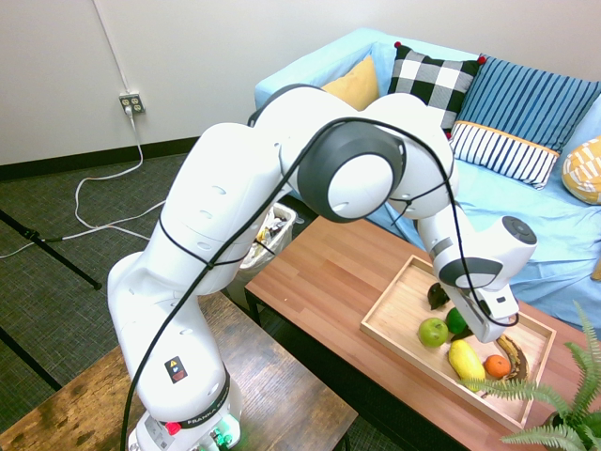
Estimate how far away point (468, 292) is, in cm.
75.0
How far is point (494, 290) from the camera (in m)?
0.720
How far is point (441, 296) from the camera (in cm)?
88.5
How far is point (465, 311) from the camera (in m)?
0.800
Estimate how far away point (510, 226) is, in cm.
64.7
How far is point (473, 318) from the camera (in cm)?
77.7
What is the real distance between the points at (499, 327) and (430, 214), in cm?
36.8
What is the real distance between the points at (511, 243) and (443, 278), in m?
0.126
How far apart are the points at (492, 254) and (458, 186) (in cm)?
21.2
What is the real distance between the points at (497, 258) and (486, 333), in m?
0.180
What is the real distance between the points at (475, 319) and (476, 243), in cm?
21.2
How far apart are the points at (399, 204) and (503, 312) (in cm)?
38.0
